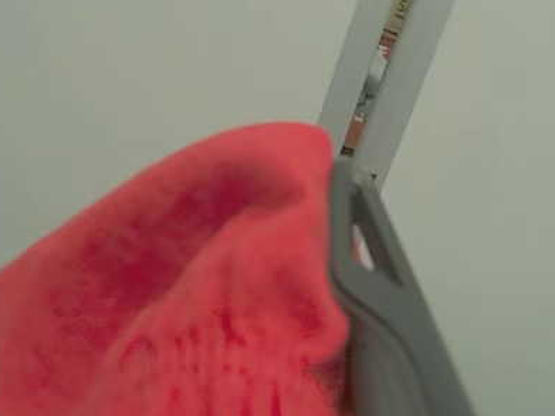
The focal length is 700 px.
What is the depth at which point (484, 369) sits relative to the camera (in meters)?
0.780

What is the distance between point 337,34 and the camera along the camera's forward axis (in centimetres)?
62.3

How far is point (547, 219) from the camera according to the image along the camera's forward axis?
722 millimetres

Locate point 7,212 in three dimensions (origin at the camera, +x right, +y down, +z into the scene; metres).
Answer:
(-0.242, 0.003, 0.636)

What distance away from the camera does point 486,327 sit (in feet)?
2.495

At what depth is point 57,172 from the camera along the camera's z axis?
2.066 feet

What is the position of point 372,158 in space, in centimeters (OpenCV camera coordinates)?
(9.3, -4.8, 67.7)

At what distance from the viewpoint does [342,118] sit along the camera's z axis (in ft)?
2.141

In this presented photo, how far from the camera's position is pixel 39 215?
640 millimetres

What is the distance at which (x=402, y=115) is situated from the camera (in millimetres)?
666

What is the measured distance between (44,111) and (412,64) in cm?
33.7

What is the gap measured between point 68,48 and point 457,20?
351mm

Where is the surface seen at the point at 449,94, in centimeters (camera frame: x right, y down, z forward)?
(16.5, -10.9, 65.7)

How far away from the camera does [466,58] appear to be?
25.36 inches
